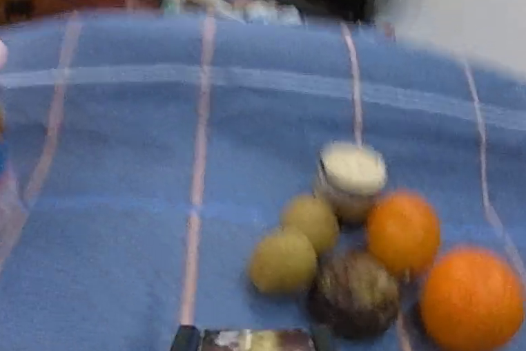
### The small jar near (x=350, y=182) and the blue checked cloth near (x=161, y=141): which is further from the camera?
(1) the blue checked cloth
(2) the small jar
(1) the blue checked cloth

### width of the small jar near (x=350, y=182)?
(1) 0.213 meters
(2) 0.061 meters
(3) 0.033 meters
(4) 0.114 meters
(3) 0.033 meters

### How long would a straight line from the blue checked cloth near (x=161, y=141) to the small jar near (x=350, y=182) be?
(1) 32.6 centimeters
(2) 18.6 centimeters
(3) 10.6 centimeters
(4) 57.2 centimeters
(3) 10.6 centimeters

